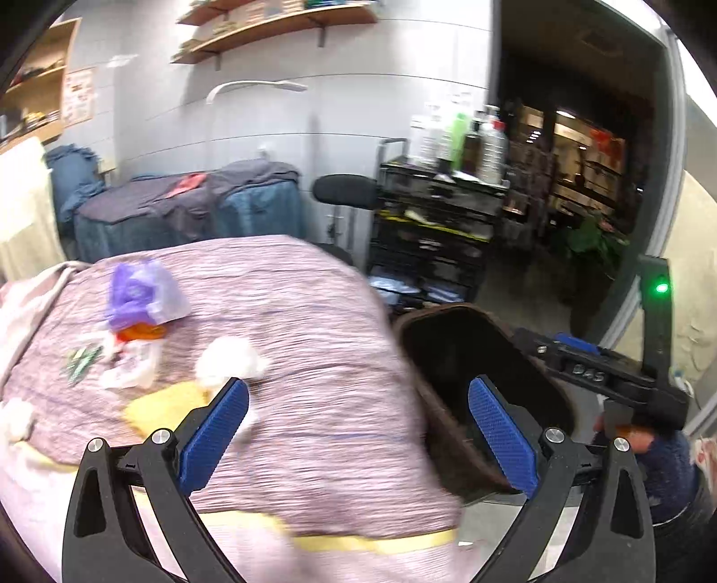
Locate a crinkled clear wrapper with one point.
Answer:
(130,366)

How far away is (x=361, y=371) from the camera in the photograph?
0.815ft

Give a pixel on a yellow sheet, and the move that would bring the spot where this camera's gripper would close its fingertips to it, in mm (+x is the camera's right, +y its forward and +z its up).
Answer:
(161,411), offset (-189, 67, -70)

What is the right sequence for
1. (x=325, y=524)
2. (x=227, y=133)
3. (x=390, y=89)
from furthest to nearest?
(x=227, y=133) > (x=390, y=89) > (x=325, y=524)

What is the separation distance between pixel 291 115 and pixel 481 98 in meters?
0.86

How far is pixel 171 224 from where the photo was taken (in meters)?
0.69

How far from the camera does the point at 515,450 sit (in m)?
0.07

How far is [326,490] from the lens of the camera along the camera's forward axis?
15.2 cm

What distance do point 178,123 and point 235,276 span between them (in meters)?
1.79

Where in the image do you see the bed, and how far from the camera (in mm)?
[313,314], 301 mm

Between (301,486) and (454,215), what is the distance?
2.235ft

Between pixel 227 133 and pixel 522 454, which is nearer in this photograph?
pixel 522 454

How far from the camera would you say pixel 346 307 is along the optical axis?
0.32m

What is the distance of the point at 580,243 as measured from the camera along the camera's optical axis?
4.552 ft

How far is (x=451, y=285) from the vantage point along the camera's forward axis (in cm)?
79.3

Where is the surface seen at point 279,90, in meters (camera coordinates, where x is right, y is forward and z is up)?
(-0.392, 1.011, 1.025)

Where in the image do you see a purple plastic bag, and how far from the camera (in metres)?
[143,292], 0.245 metres

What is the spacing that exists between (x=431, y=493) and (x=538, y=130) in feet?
11.89

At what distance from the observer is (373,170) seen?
1117 mm

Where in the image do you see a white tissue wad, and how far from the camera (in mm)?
(231, 363), 232 mm

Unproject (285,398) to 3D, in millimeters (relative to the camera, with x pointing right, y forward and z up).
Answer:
(-66, 229, -87)

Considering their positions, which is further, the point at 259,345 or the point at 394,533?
the point at 259,345
